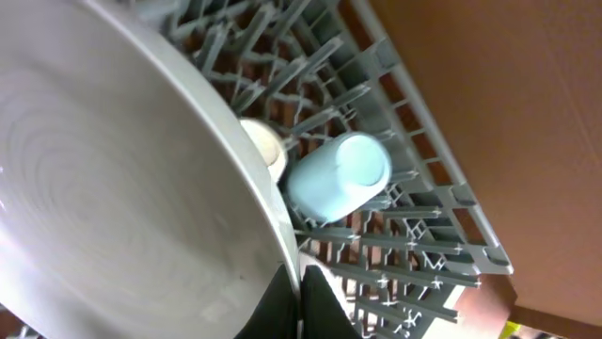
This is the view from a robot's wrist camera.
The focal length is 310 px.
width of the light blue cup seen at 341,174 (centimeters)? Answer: Best guess: 6.1 centimeters.
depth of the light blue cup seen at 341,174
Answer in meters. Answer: The light blue cup seen at 341,174 sits about 0.245 meters away.
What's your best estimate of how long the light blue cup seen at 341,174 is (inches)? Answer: close to 3.9 inches
